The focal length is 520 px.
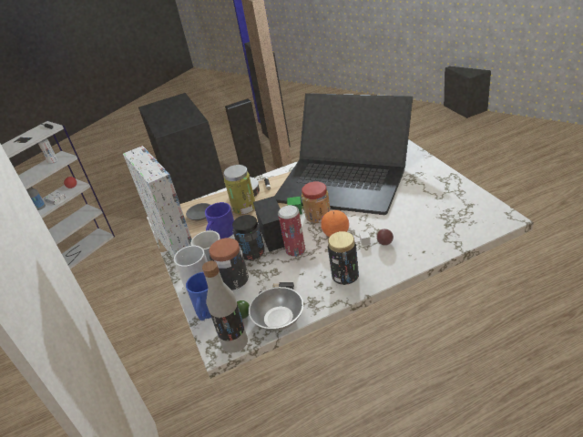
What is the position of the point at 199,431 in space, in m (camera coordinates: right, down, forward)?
(-0.363, 0.842, 2.052)

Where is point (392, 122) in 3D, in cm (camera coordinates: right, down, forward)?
(31.0, -29.6, 159.5)

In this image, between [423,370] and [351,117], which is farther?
[423,370]

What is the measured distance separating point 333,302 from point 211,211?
47.4 cm

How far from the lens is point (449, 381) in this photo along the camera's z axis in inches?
81.22

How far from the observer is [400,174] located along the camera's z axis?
5.118 feet

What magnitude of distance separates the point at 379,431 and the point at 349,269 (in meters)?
1.014

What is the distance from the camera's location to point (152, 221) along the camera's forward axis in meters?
1.453

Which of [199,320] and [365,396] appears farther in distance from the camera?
[365,396]

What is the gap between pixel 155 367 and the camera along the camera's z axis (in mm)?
2338

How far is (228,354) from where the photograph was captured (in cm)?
113.0

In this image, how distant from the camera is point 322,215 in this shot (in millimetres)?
1431

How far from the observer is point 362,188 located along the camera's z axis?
1.533 m

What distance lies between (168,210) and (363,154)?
662mm

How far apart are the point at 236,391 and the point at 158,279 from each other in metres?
0.895

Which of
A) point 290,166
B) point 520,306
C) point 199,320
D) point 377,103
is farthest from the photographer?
point 520,306

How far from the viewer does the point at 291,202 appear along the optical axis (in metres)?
1.483
